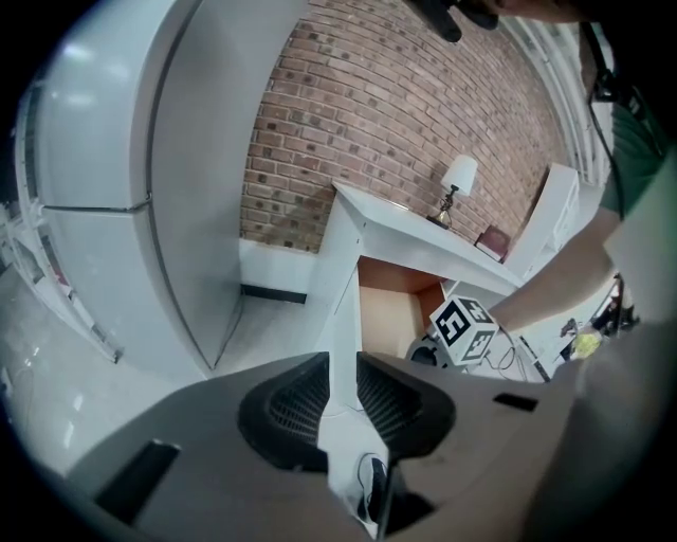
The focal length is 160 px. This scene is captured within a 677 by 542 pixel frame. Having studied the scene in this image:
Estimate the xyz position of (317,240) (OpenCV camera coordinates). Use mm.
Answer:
(-111, -161, 841)

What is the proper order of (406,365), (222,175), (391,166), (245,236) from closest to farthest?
(406,365) → (222,175) → (391,166) → (245,236)

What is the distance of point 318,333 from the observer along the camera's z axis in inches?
20.11

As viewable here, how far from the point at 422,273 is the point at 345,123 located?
2.234 ft

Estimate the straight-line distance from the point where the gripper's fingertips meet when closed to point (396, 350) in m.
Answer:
0.334

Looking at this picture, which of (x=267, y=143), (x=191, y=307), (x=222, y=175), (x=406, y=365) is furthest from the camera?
(x=267, y=143)

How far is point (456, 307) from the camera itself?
0.649 ft

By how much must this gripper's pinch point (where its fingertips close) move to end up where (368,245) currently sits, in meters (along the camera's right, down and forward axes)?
(0.047, -0.100, 0.172)

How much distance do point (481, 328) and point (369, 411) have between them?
0.182 metres

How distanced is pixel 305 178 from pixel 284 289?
2.042ft

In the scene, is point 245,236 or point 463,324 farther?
point 245,236

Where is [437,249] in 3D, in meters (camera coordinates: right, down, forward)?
(0.199, -0.043, 0.288)

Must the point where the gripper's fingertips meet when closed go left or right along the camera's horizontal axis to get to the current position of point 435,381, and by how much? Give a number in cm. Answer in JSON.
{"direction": "right", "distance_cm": 3.4}

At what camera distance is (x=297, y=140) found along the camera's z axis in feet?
1.811

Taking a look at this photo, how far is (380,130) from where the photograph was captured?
1.849 feet

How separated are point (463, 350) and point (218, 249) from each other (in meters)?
0.701

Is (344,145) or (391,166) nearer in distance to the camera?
(344,145)

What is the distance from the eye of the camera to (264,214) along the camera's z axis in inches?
28.20

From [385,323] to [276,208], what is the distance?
685mm

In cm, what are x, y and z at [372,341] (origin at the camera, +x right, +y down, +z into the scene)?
(8.4, 17.3, 36.6)

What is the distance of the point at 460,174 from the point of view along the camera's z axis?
57.0 cm

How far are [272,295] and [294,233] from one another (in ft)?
1.354

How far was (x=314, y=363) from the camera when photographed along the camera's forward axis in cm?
8.4

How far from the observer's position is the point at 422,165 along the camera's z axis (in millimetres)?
670

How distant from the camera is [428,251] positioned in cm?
29.3

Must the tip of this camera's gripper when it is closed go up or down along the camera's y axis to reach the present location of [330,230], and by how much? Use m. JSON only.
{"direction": "up", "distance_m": 0.211}

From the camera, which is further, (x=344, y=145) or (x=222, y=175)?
(x=344, y=145)
